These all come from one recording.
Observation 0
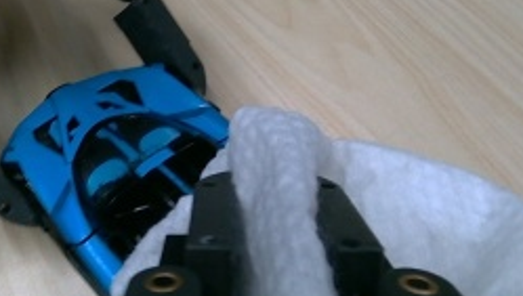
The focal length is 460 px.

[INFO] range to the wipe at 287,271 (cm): 8
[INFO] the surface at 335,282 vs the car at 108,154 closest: surface at 335,282
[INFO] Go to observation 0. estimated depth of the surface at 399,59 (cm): 20
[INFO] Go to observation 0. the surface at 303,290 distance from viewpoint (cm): 7
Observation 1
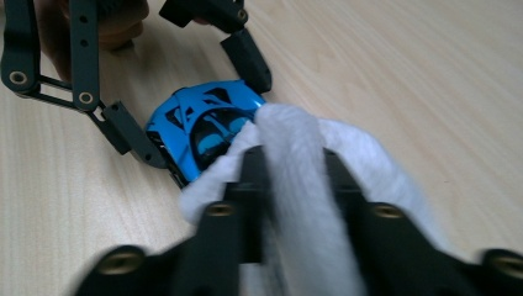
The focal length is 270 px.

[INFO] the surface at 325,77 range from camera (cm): 20
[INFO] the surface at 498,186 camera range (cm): 16
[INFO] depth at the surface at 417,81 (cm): 21
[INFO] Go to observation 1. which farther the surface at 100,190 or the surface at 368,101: surface at 368,101
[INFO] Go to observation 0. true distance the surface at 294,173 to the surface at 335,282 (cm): 3
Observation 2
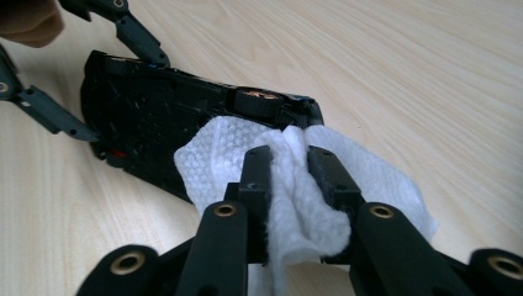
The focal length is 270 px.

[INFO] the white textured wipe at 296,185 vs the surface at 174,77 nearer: white textured wipe at 296,185
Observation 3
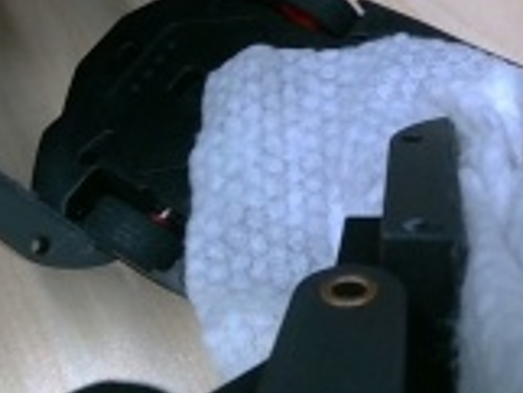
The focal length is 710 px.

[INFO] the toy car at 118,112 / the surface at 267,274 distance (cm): 6
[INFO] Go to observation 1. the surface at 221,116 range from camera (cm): 15
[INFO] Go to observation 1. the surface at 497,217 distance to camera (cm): 15
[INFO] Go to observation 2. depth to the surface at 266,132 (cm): 11
